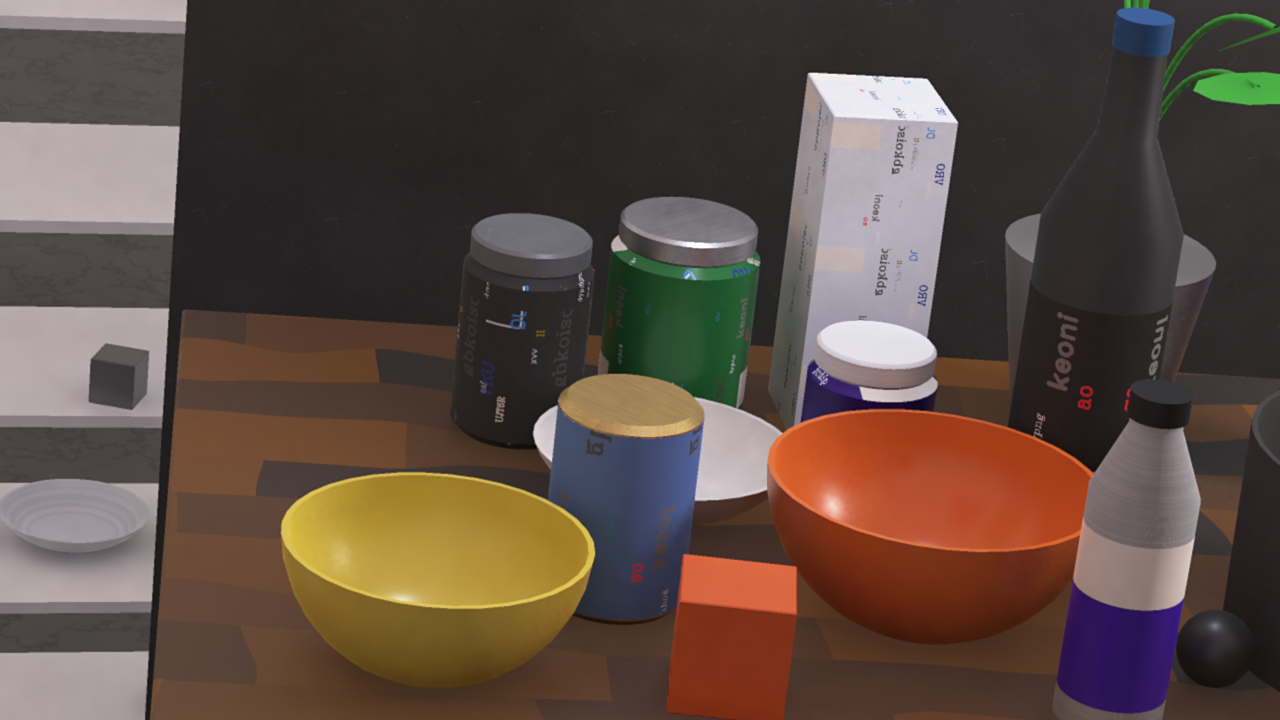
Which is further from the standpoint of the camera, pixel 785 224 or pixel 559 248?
pixel 785 224

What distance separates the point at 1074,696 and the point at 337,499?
37.6cm

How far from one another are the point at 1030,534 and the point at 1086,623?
0.156 meters

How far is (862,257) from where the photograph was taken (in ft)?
6.700

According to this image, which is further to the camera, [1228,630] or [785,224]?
[785,224]

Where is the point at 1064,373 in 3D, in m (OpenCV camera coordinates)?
(0.224, 0.007, 1.917)

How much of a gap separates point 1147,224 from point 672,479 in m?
0.289

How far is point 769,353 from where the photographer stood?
220.4 cm

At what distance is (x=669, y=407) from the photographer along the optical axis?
5.989ft

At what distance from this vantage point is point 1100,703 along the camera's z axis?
5.822 feet

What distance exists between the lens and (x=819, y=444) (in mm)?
1923

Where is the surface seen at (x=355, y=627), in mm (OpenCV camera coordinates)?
(-134, 126, 1711)

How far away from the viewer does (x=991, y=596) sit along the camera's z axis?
70.96 inches

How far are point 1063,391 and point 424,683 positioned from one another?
1.307ft

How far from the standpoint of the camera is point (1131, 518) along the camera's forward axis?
173.7 centimetres

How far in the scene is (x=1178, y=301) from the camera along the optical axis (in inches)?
81.60

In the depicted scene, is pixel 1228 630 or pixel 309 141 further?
pixel 309 141

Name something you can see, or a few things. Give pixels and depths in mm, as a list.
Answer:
- bottle [1131, 565]: 1745 mm
- bowl [435, 564]: 1832 mm
